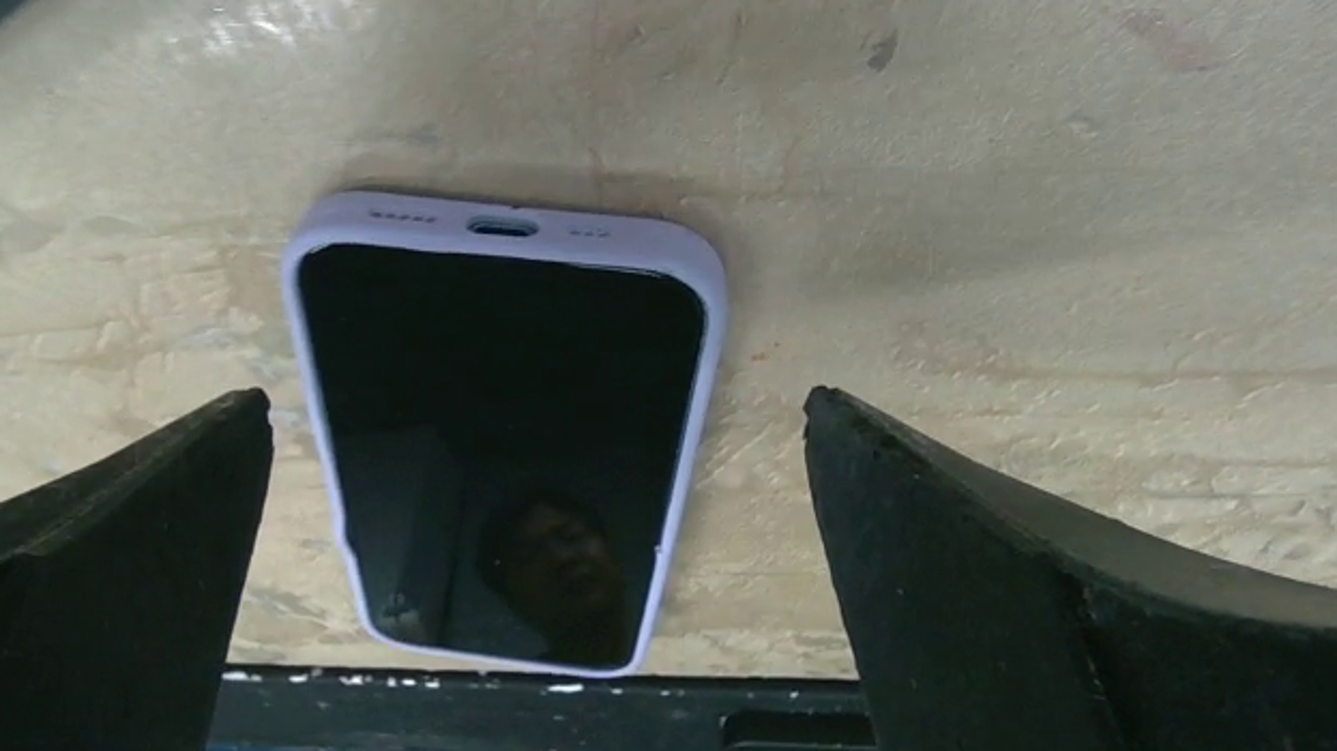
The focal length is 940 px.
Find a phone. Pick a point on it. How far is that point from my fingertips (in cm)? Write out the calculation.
Where the fingertips would meet: at (530, 461), depth ≈ 14.8 cm
Phone: at (501, 423), depth ≈ 18.2 cm
Forward = object depth − fingertip depth = 18.2 − 14.8 = 3.4 cm
Right of the fingertips ≈ -0.6 cm
Down from the fingertips ≈ -0.1 cm
Distance = √(forward² + right² + down²) = √(3.4² + (-0.6)² + (-0.1)²) = 3.5 cm
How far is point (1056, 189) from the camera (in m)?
0.14
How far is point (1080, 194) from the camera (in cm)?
14.0
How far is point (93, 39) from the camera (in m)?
0.14
